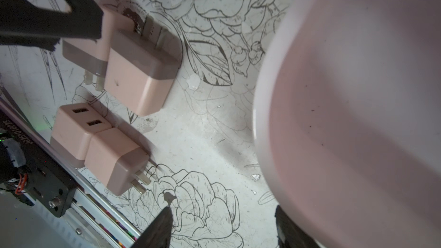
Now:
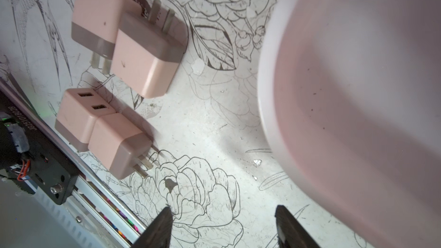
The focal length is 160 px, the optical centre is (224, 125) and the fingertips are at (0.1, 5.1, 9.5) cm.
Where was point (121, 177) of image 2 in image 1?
[119, 193]
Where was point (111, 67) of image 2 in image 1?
[105, 84]
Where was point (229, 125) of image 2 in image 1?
[227, 140]
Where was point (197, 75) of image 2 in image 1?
[192, 91]
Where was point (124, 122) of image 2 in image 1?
[121, 137]
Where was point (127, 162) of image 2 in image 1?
[124, 180]
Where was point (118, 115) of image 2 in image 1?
[114, 130]
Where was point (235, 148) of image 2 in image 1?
[234, 163]
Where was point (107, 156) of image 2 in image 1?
[104, 173]
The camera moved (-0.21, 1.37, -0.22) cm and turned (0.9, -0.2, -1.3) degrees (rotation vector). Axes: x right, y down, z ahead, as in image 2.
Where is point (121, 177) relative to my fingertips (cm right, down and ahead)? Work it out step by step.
In image 1: (119, 193)
Lens distortion: small
Without the rotation = (119, 193) rotated by (-0.9, 0.2, 1.3) degrees = (118, 193)
Parallax in y = 193 - 177 = 16 px
Pixels from centre = 193 - 125 = 68 px
Depth = (focal length * move down - pixels from centre * move ahead) / parallax = (160 * 1.37 - 68 * (-0.22)) / 16 = (219.2 - (-14.96)) / 16 = 234.16 / 16 = 14.6 cm
Right of the camera: about -9.4 cm
Down from the camera: about 4.4 cm
Offset = (right, down, depth) - fingertips = (-9.4, 4.4, 14.6) - (0.1, 5.1, 9.5) = (-9.5, -0.7, 5.1) cm
Between the fingers? no
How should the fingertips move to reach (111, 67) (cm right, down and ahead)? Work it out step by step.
In image 1: (105, 84)
Lens distortion: small
Without the rotation = (105, 84) rotated by (-0.9, 0.2, 1.3) degrees = (107, 84)
Parallax in y = 84 - 67 = 17 px
Pixels from centre = 84 - 125 = -41 px
Depth = (focal length * move down - pixels from centre * move ahead) / parallax = (160 * 1.37 - (-41) * (-0.22)) / 17 = (219.2 - 9.02) / 17 = 210.18 / 17 = 12.4 cm
Right of the camera: about -8.8 cm
Down from the camera: about -4.2 cm
Offset = (right, down, depth) - fingertips = (-8.8, -4.2, 12.4) - (0.1, 5.1, 9.5) = (-8.9, -9.3, 2.9) cm
Between the fingers? no
